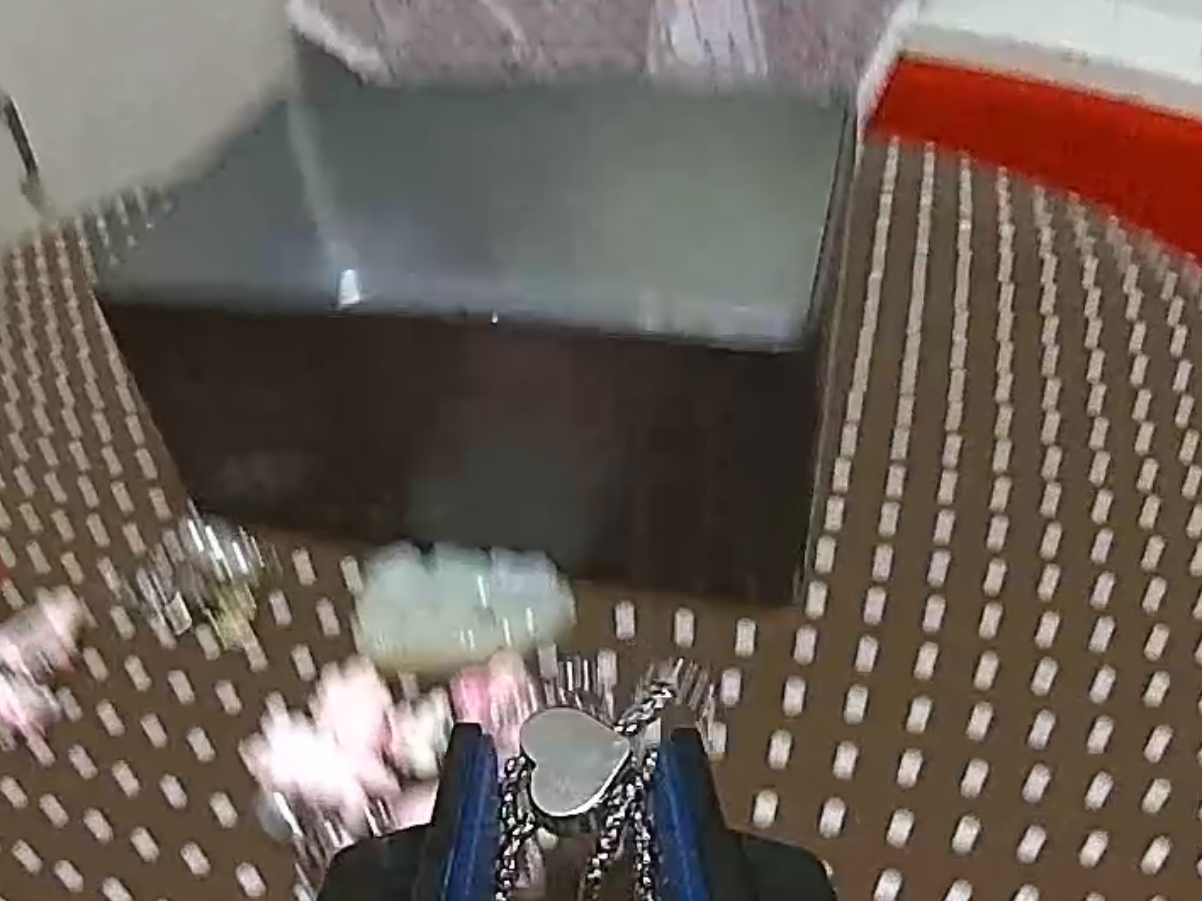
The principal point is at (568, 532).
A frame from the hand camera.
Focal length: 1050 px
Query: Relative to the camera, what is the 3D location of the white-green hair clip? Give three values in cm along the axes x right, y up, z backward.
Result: [-2.0, -1.9, -20.4]
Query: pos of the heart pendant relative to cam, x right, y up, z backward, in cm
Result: [0.1, -3.3, -13.1]
